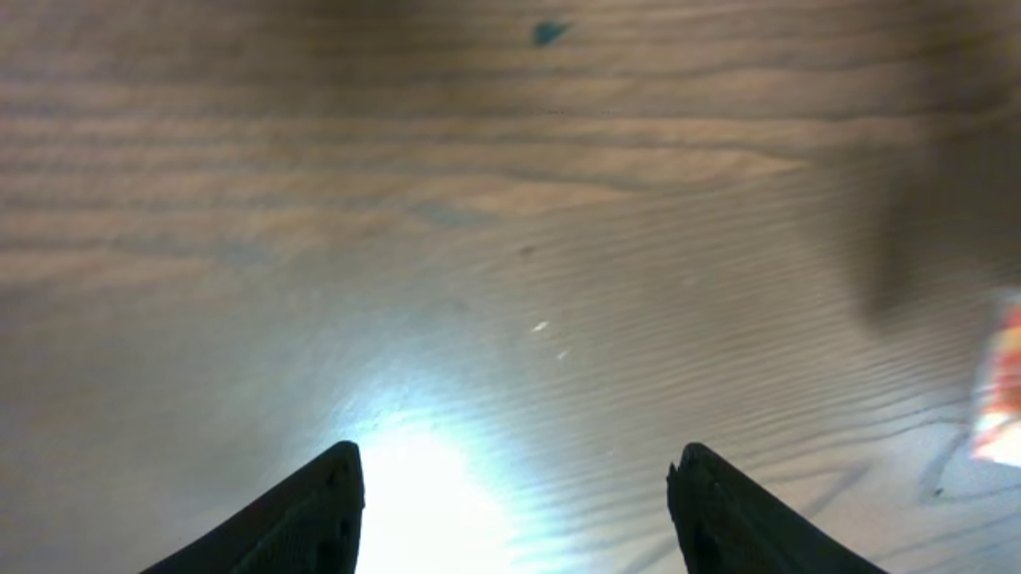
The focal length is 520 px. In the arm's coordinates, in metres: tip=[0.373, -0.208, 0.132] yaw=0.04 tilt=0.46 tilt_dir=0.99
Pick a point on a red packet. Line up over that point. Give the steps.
Red packet: pixel (997, 421)
Spot straight below the gripper: (424, 336)
Error right in the image: about 0.360 m
Error up in the image: about -0.067 m
Image right, in the arm's axes = (cos(yaw), sin(yaw)) = (cos(0.04), sin(0.04)) = (0.999, 0.040)
Image up, in the arm's axes = (-sin(yaw), cos(yaw)) = (-0.040, 0.999)
Move = error right * image right + error up * image up = 0.360 * (0.999, 0.040) + (-0.067) * (-0.040, 0.999) = (0.362, -0.053) m
Goal = tip + move = (0.373, -0.208) + (0.362, -0.053) = (0.735, -0.261) m
Length of the move = sqrt(0.362^2 + (-0.053)^2) = 0.366 m
Lined up before moving (within 0.02 m)? 0.366 >= 0.02, so no
